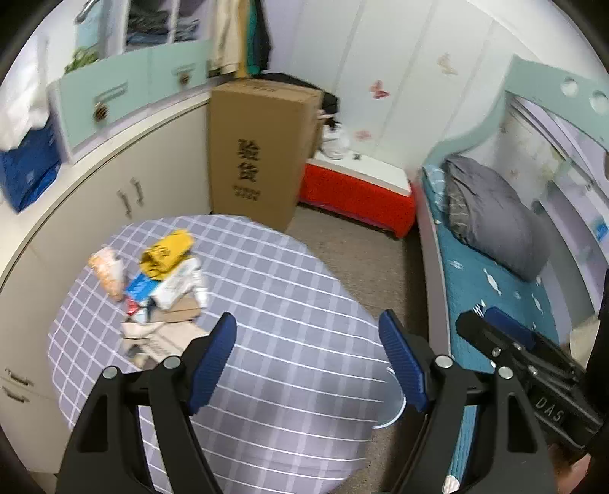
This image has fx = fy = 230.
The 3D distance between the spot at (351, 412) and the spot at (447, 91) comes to 168 centimetres.
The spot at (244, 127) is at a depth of 87 centimetres.
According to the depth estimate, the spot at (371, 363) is 33 centimetres from the camera.
